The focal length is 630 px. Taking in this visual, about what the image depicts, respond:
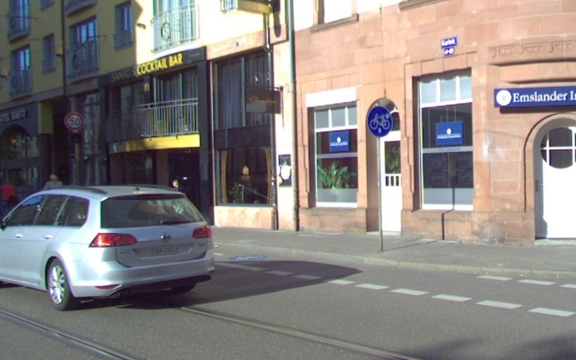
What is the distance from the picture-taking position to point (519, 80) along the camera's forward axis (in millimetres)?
11759

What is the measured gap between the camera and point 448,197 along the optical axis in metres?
13.2

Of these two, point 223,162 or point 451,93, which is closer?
point 451,93

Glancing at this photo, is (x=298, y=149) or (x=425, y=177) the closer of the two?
(x=425, y=177)

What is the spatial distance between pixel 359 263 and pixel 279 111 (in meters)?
6.67

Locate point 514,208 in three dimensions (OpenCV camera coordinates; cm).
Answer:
(443, 55, 1193)

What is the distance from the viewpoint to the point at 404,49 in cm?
1375

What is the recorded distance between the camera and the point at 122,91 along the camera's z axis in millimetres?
25123

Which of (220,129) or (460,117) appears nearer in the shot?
(460,117)

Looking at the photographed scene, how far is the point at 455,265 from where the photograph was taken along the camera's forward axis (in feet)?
32.7

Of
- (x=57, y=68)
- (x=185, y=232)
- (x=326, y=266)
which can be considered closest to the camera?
(x=185, y=232)

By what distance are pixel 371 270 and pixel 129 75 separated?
51.0ft

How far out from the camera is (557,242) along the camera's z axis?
1165 centimetres

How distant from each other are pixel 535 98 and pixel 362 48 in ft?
15.1

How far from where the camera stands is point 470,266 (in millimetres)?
9889

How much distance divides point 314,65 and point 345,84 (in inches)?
48.6

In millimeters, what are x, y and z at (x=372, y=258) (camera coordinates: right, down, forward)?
(1512, 1362, 11175)

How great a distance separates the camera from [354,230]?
15.0 m

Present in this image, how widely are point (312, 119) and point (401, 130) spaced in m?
3.29

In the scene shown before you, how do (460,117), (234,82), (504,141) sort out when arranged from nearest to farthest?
1. (504,141)
2. (460,117)
3. (234,82)

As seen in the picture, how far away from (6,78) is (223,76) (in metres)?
18.2

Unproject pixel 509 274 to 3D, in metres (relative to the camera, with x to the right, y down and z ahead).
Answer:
(3.39, 1.42, 9.33)

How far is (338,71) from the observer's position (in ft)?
50.5
